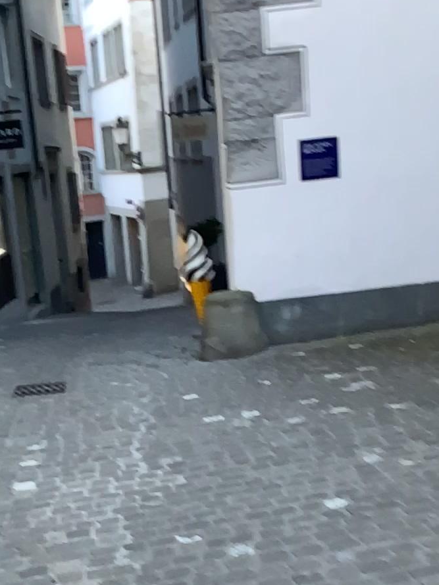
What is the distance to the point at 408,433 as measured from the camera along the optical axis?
15.5 feet

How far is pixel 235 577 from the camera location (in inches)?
130

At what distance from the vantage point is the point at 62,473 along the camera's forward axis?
187 inches

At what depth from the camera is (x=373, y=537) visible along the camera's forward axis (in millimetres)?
3496

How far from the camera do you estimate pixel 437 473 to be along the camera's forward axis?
162 inches
